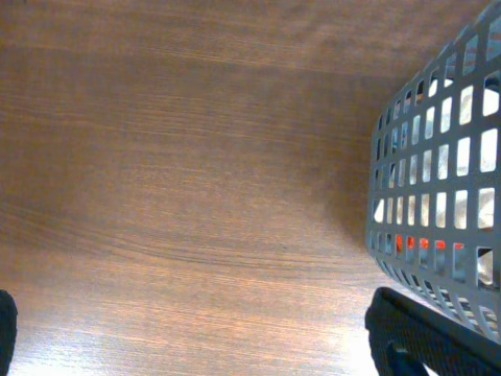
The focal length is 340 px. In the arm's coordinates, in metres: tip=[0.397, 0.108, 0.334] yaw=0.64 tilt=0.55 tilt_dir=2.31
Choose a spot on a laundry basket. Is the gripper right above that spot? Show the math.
Laundry basket: at (450, 224)
Where the gripper would land: (216, 239)
Error right in the picture ≈ 0.155 m
Error up in the picture ≈ 0.024 m
Picture right, in the arm's axes = (cos(yaw), sin(yaw)) = (cos(0.64), sin(0.64)) = (0.802, 0.597)
Picture up, in the arm's axes = (-sin(yaw), cos(yaw)) = (-0.597, 0.802)
Move = error right × picture right + error up × picture up = 0.155 × (0.802, 0.597) + 0.024 × (-0.597, 0.802) = (0.110, 0.112) m
Target = tip + move = (0.397, 0.108) + (0.110, 0.112) = (0.507, 0.220) m
Distance to move = √(0.110² + 0.112²) = 0.157 m
Lined up (within 0.02 m)? 0.157 ≥ 0.02, so no
